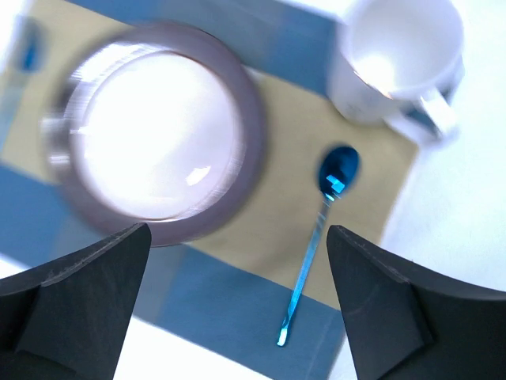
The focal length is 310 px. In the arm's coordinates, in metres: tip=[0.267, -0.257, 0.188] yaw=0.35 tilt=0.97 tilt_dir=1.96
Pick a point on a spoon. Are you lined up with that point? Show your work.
Spoon: pixel (340, 165)
Spot straight below the gripper: (254, 225)
Offset right in the picture: about 0.087 m
Offset up in the picture: about 0.060 m
Picture right, in the arm's axes = (cos(yaw), sin(yaw)) = (cos(0.35), sin(0.35)) = (0.939, 0.343)
Picture up, in the arm's axes = (-sin(yaw), cos(yaw)) = (-0.343, 0.939)
Move = offset right * picture right + offset up * picture up = 0.087 * (0.939, 0.343) + 0.060 * (-0.343, 0.939) = (0.061, 0.086) m
Goal = tip + move = (0.267, -0.257) + (0.061, 0.086) = (0.328, -0.171) m
Distance to move = sqrt(0.061^2 + 0.086^2) = 0.105 m
Lined up (within 0.02 m)? 0.105 >= 0.02, so no
